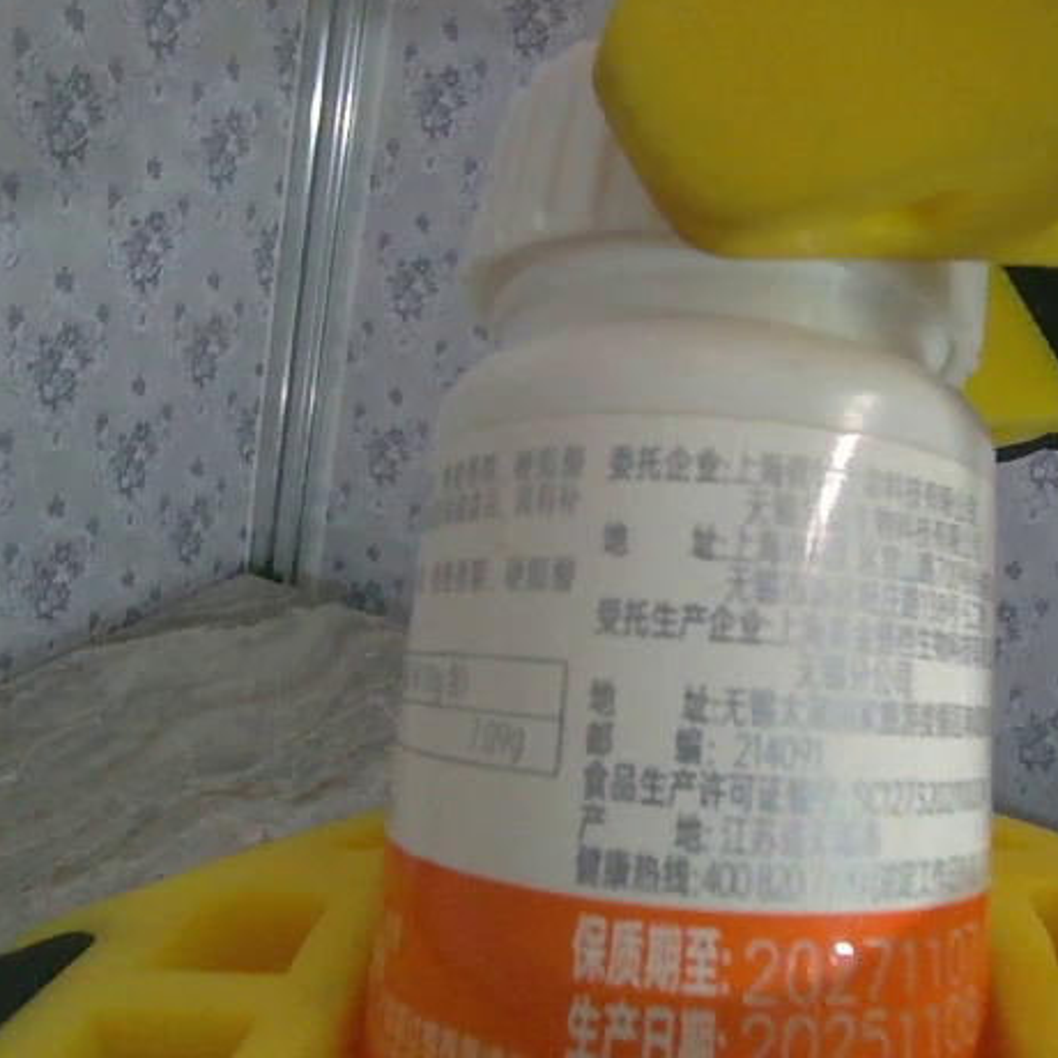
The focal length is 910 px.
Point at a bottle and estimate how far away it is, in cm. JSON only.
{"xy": [688, 645], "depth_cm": 5.2}
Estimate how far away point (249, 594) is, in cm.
63.9
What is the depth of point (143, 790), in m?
0.430
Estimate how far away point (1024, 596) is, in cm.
61.2
